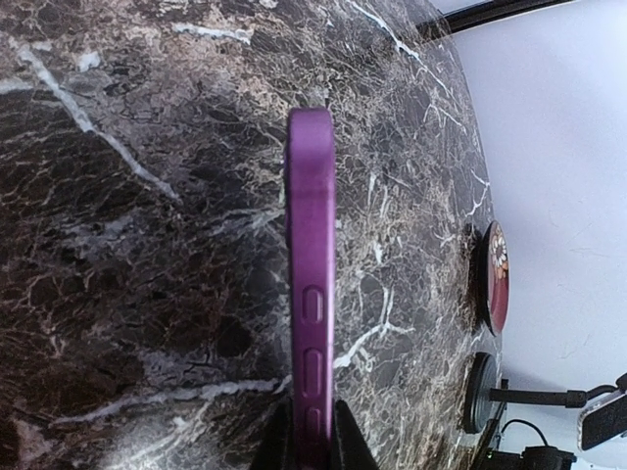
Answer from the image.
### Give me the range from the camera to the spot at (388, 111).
Around 24 centimeters

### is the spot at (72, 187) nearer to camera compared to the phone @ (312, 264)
Nope

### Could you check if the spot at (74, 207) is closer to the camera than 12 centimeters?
Yep

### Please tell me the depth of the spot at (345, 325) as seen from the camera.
Around 18 centimeters

